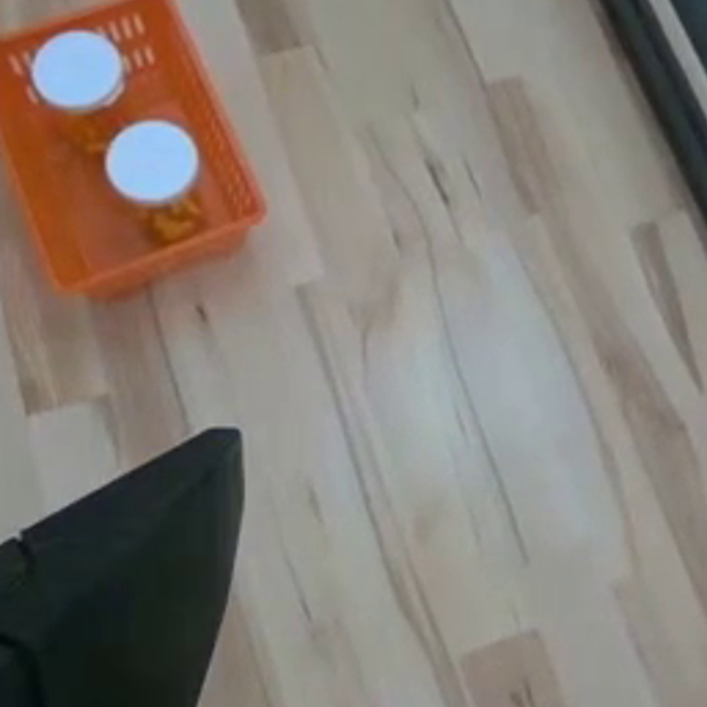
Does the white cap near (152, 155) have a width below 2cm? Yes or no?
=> no
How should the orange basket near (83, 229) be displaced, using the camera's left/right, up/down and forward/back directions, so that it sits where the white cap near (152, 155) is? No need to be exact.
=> right: 5cm, up: 3cm, back: 6cm
